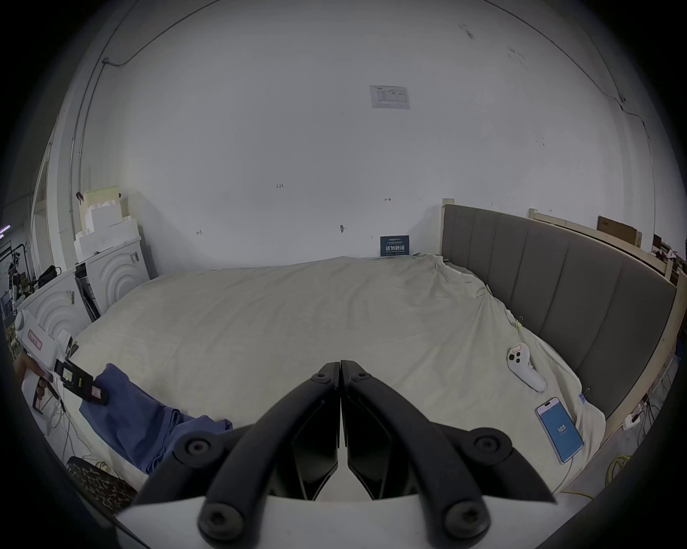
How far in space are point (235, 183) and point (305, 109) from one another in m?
0.60

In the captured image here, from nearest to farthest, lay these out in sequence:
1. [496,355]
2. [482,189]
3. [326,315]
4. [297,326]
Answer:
[496,355]
[297,326]
[326,315]
[482,189]

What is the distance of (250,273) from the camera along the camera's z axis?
41.18 inches

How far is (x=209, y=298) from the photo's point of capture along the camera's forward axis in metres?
0.76

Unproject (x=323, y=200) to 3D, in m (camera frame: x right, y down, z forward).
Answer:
(-0.114, -0.419, 1.092)

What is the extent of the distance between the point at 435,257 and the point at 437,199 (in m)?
0.37

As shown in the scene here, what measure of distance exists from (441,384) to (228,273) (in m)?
1.17

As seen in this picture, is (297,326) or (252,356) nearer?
(252,356)

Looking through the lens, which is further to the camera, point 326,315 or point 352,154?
point 352,154

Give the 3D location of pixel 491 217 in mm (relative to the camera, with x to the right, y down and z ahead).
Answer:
(536, -210, 595)

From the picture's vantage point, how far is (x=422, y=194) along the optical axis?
1070 mm

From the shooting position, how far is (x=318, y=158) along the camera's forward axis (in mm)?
1003

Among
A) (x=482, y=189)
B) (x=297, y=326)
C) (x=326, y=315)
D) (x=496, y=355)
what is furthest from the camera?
(x=482, y=189)

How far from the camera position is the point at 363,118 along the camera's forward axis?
35.91 inches

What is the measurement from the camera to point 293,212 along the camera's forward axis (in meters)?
1.11

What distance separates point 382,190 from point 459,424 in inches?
43.20

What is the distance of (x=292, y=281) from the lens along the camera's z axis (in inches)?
35.18

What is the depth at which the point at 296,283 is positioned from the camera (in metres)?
0.87

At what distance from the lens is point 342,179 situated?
1049 mm

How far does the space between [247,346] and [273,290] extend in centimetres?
35.3

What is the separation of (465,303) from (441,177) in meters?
0.82

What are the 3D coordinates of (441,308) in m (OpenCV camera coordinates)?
(0.305, 0.103, 0.584)

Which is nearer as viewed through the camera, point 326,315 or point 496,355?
point 496,355
